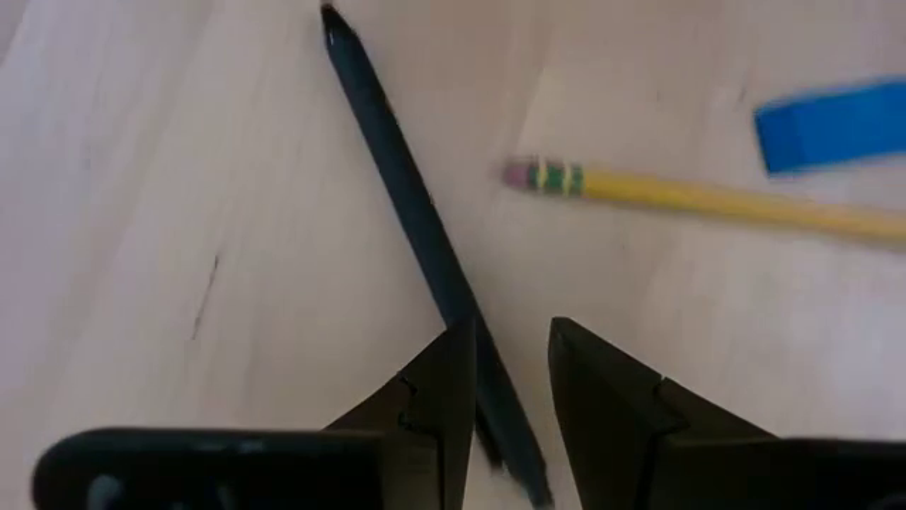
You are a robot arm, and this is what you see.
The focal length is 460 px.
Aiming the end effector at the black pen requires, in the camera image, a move down.
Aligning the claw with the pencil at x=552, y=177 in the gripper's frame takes 16 mm to the right and 34 mm up.
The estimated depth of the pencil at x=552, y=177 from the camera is 125 mm.
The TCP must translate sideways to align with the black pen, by 2 mm to the right.
